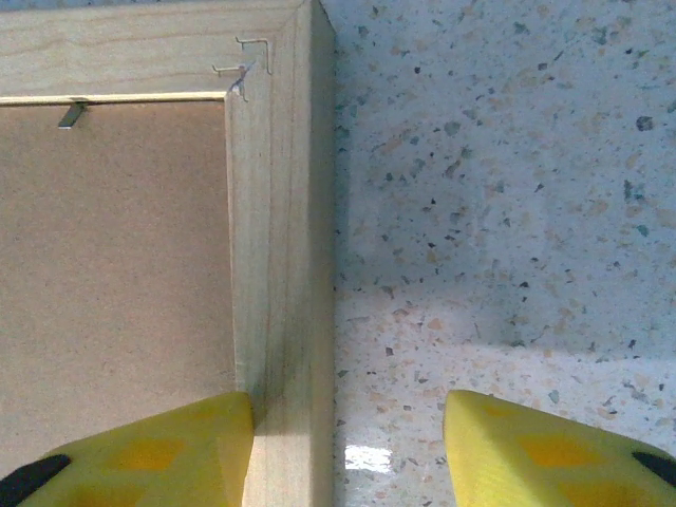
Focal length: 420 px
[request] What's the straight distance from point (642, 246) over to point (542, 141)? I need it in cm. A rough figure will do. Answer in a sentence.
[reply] The straight-line distance between point (642, 246) and point (542, 141) is 3 cm.
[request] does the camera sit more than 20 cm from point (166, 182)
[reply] No
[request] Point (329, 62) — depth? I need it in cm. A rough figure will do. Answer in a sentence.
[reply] The depth of point (329, 62) is 9 cm.
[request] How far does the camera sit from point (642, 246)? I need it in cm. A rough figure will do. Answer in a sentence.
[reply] From where the picture was taken, point (642, 246) is about 10 cm away.
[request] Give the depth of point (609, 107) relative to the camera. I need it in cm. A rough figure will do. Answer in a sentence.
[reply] The distance from the camera to point (609, 107) is 9 cm.
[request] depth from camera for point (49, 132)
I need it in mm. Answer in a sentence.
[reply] The estimated depth of point (49, 132) from the camera is 100 mm.
